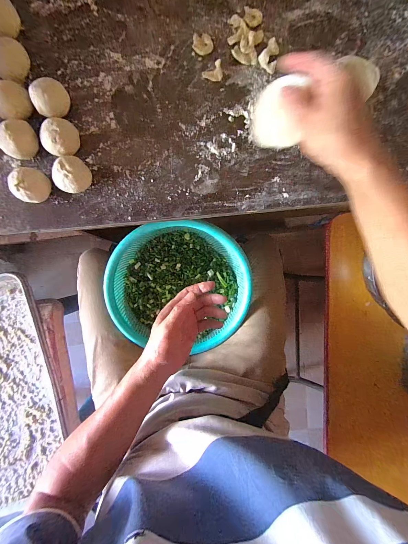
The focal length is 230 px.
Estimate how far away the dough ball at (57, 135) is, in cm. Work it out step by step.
Opposite edges: (39, 137), (80, 137)
True size ≈ 5.6 cm
Size in the image = 80 − 39 = 41 px
Distance from the camera = focal length × true size ÷ size in the image = 230 × 5.6 ÷ 41 = 31.4 cm
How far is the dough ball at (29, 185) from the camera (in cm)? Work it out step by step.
Opposite edges: (7, 185), (51, 185)
True size ≈ 6.2 cm
Size in the image = 51 − 7 = 44 px
Distance from the camera = focal length × true size ÷ size in the image = 230 × 6.2 ÷ 44 = 32.4 cm
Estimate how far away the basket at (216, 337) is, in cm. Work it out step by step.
Opposite edges: (103, 287), (252, 287)
True size ≈ 33.1 cm
Size in the image = 252 − 103 = 149 px
Distance from the camera = focal length × true size ÷ size in the image = 230 × 33.1 ÷ 149 = 51.1 cm
